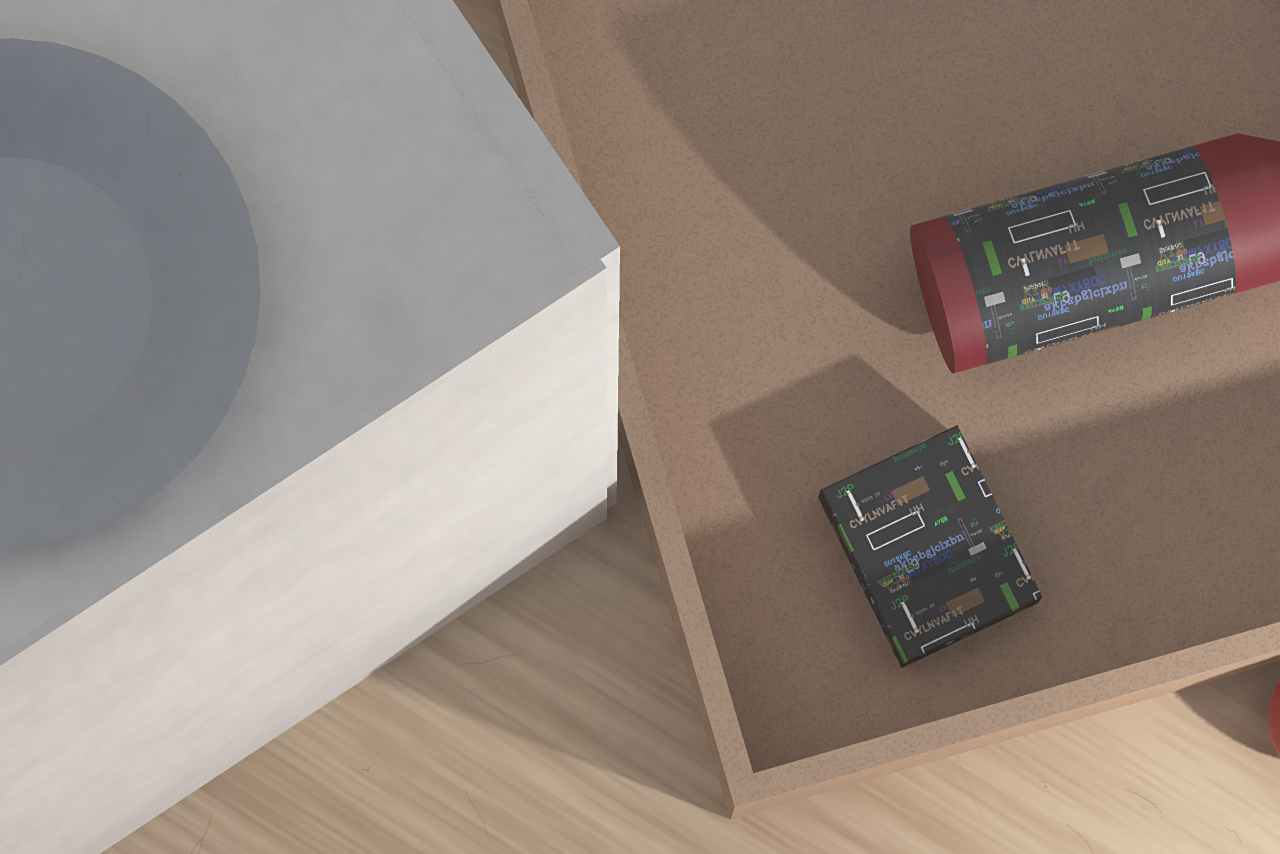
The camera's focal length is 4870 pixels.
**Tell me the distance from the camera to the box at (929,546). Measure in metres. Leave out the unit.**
2.18

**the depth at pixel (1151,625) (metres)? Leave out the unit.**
2.20

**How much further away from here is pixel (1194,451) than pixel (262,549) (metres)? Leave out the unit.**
0.52

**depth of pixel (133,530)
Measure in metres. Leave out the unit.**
1.59

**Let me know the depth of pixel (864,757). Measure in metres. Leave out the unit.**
2.12

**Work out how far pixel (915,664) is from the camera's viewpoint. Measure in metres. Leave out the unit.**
2.20

